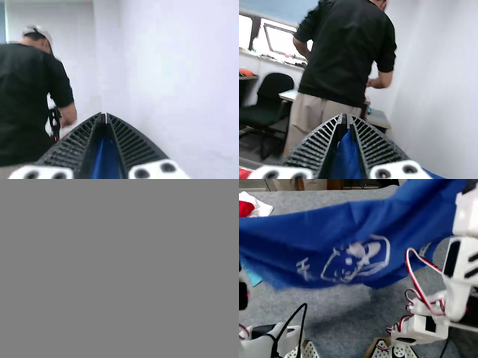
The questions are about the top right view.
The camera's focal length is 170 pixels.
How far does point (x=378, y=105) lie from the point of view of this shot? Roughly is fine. 68 in
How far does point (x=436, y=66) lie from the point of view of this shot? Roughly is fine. 42 in
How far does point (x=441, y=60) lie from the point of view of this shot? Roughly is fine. 40 in
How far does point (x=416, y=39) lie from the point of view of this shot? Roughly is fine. 53 in
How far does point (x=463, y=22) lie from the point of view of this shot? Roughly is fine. 36 in
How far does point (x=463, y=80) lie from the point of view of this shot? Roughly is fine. 33 in
